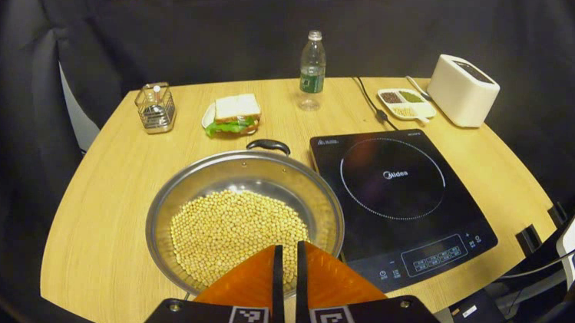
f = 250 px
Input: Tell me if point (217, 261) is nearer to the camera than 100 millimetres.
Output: nope
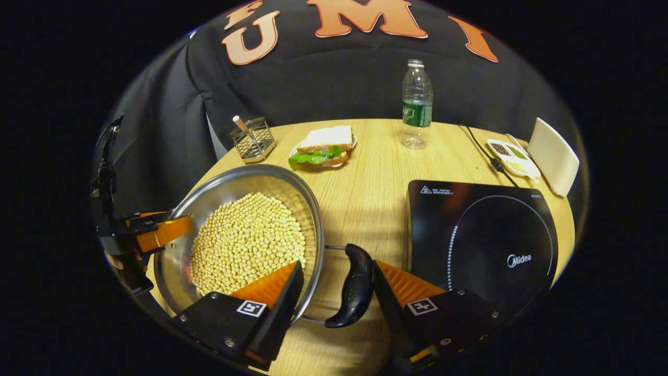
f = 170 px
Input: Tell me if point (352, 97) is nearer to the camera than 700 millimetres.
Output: yep
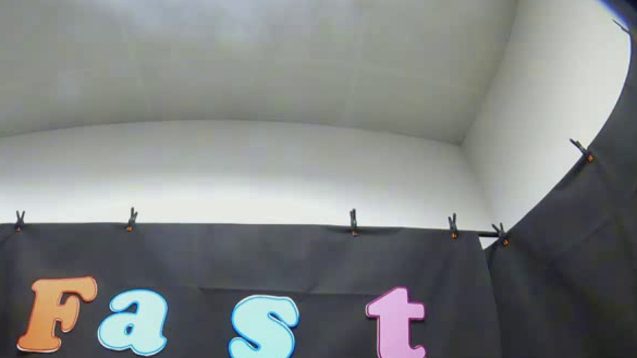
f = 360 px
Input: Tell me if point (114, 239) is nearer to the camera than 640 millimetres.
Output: nope
